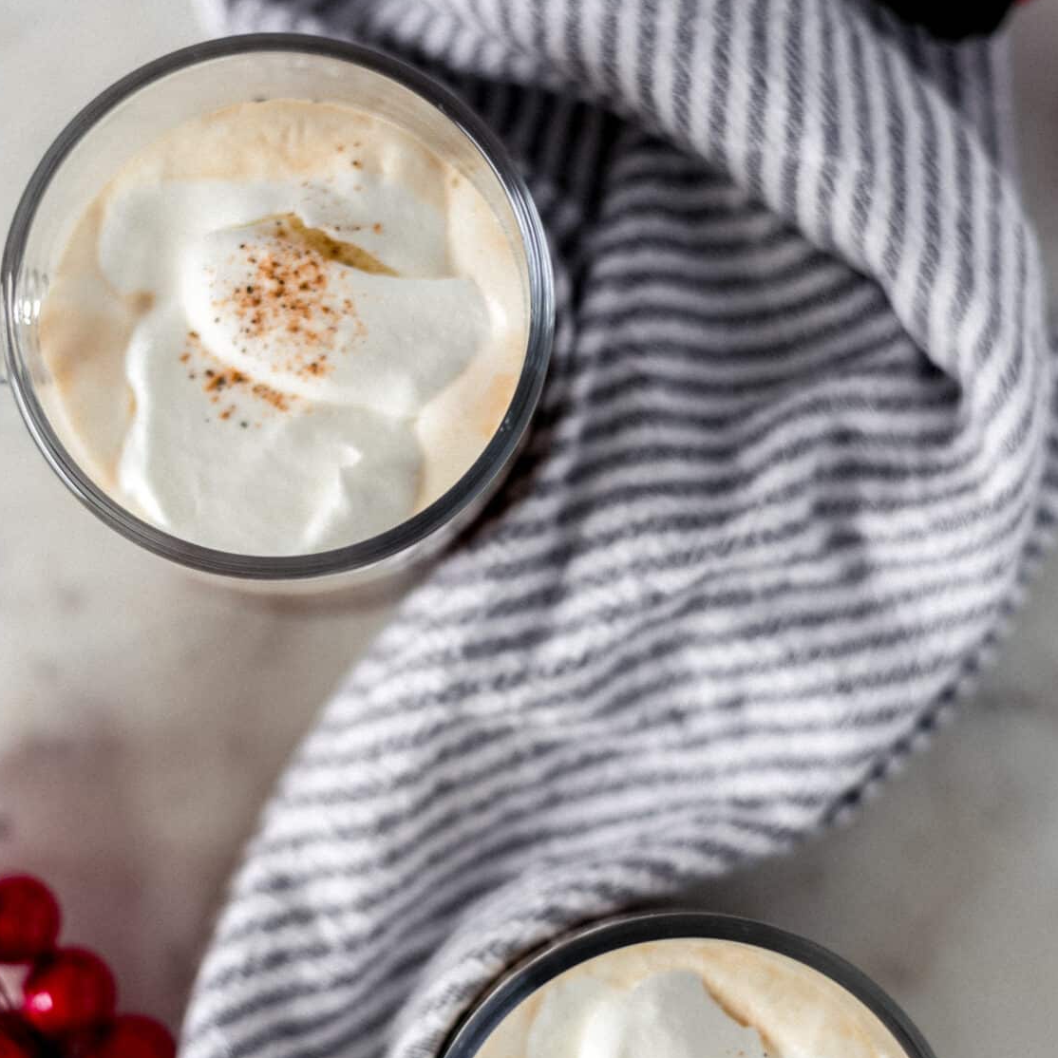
the frothy milk foam seen at (284, 328) range from camera = 383 millimetres
distance the frothy milk foam seen at (284, 328) to the clear glass rim seen at (538, 979) = 107 millimetres
3D dist the point at (677, 842) to the point at (651, 630) = 36 millimetres
the clear glass rim seen at (538, 979) camera range = 399 millimetres
camera range to the point at (677, 842) = 429 millimetres
distance from camera to the point at (460, 414) = 393 millimetres
camera depth of the point at (349, 205) = 394 millimetres
depth to the point at (651, 630) = 427 millimetres
